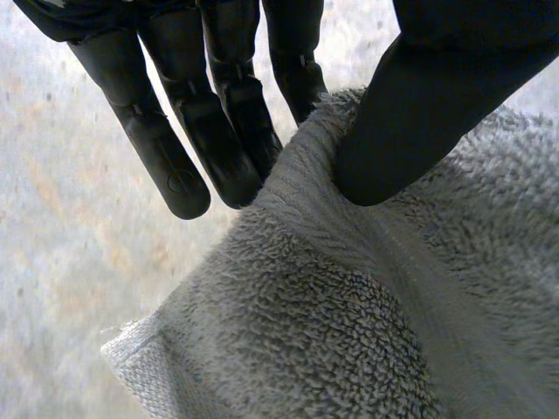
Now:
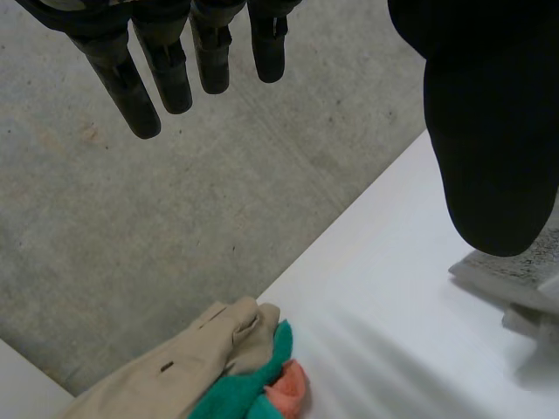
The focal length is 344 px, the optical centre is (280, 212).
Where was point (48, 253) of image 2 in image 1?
[82, 382]
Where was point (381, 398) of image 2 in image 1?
out of view
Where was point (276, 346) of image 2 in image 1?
out of view
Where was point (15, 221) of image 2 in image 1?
[61, 339]
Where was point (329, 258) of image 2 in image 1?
out of view
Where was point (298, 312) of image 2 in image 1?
out of view
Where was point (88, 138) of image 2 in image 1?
[157, 259]
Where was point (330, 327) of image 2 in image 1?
out of view
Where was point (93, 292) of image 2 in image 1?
out of view
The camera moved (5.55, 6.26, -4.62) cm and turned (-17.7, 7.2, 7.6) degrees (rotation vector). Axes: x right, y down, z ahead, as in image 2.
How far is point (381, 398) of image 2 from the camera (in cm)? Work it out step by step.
In image 1: out of view, so can't triangulate
Depth by eye ≈ 27.2 cm
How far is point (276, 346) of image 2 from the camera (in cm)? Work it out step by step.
In image 1: out of view, so can't triangulate
Depth by eye ≈ 41.7 cm
